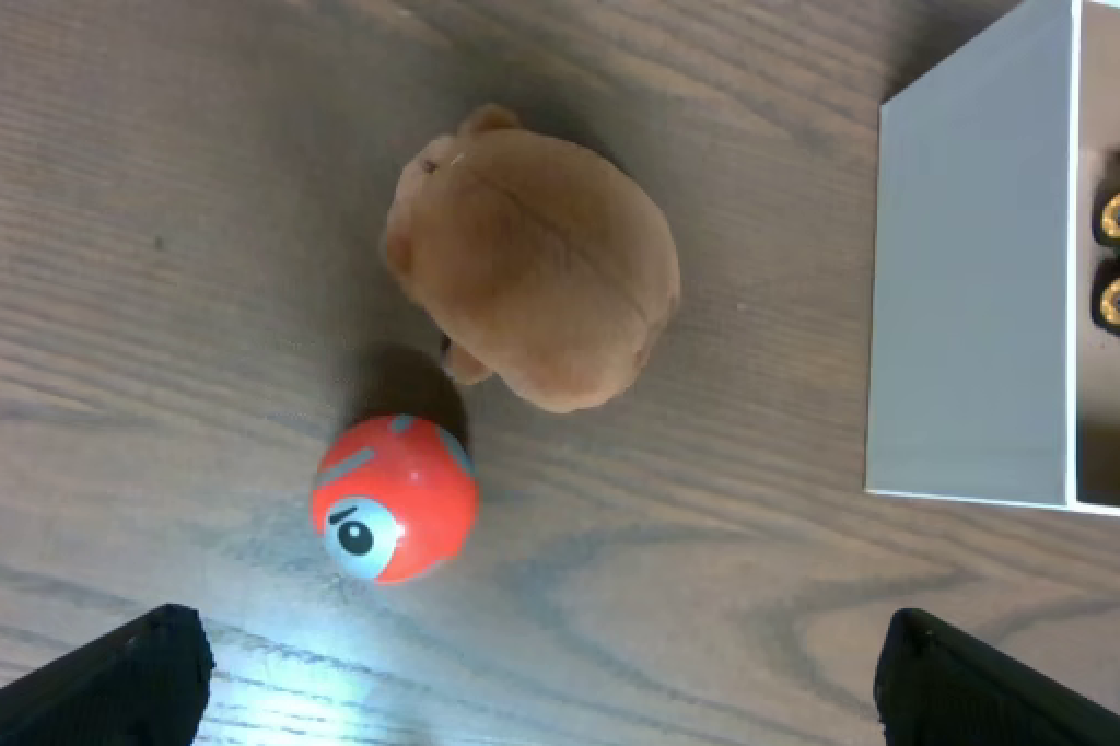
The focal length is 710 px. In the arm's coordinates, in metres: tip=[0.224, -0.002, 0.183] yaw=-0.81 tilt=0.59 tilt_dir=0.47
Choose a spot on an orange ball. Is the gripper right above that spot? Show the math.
Orange ball: at (392, 504)
Spot straight below the gripper: (446, 541)
Gap right in the picture ≈ -0.019 m
Gap up in the picture ≈ 0.012 m
Picture right, in the arm's axes = (cos(yaw), sin(yaw)) = (cos(-0.81), sin(-0.81)) = (0.689, -0.724)
Picture up, in the arm's axes = (-sin(yaw), cos(yaw)) = (0.724, 0.689)
Move = gap right * picture right + gap up * picture up = -0.019 * (0.689, -0.724) + 0.012 * (0.724, 0.689) = (-0.004, 0.022) m
New position = tip + move = (0.224, -0.002) + (-0.004, 0.022) = (0.220, 0.020) m
Length of the move = sqrt((-0.004)^2 + 0.022^2) = 0.022 m
Lined up (within 0.02 m)? 0.022 >= 0.02, so no
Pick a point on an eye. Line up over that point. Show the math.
Eye: at (359, 534)
Spot straight below the gripper: (446, 541)
Gap right in the picture ≈ -0.028 m
Gap up in the picture ≈ 0.002 m
Picture right, in the arm's axes = (cos(yaw), sin(yaw)) = (cos(-0.81), sin(-0.81)) = (0.689, -0.724)
Picture up, in the arm's axes = (-sin(yaw), cos(yaw)) = (0.724, 0.689)
Move = gap right * picture right + gap up * picture up = -0.028 * (0.689, -0.724) + 0.002 * (0.724, 0.689) = (-0.018, 0.022) m
New position = tip + move = (0.224, -0.002) + (-0.018, 0.022) = (0.206, 0.020) m
Length of the move = sqrt((-0.018)^2 + 0.022^2) = 0.028 m
Lined up already (within 0.02 m)? 0.028 >= 0.02, so no
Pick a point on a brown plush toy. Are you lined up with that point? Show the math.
Brown plush toy: at (530, 239)
Spot straight below the gripper: (446, 541)
Gap right in the picture ≈ 0.022 m
Gap up in the picture ≈ 0.095 m
Picture right, in the arm's axes = (cos(yaw), sin(yaw)) = (cos(-0.81), sin(-0.81)) = (0.689, -0.724)
Picture up, in the arm's axes = (-sin(yaw), cos(yaw)) = (0.724, 0.689)
Move = gap right * picture right + gap up * picture up = 0.022 * (0.689, -0.724) + 0.095 * (0.724, 0.689) = (0.084, 0.050) m
New position = tip + move = (0.224, -0.002) + (0.084, 0.050) = (0.308, 0.048) m
Length of the move = sqrt(0.084^2 + 0.050^2) = 0.098 m
Lined up (within 0.02 m)? 0.098 >= 0.02, so no
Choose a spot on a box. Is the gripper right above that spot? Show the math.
Box: at (1031, 412)
Spot straight below the gripper: (446, 541)
Gap right in the picture ≈ 0.188 m
Gap up in the picture ≈ 0.045 m
Picture right, in the arm's axes = (cos(yaw), sin(yaw)) = (cos(-0.81), sin(-0.81)) = (0.689, -0.724)
Picture up, in the arm's axes = (-sin(yaw), cos(yaw)) = (0.724, 0.689)
Move = gap right * picture right + gap up * picture up = 0.188 * (0.689, -0.724) + 0.045 * (0.724, 0.689) = (0.162, -0.105) m
New position = tip + move = (0.224, -0.002) + (0.162, -0.105) = (0.386, -0.107) m
Length of the move = sqrt(0.162^2 + (-0.105)^2) = 0.193 m
Lined up (within 0.02 m)? 0.193 >= 0.02, so no
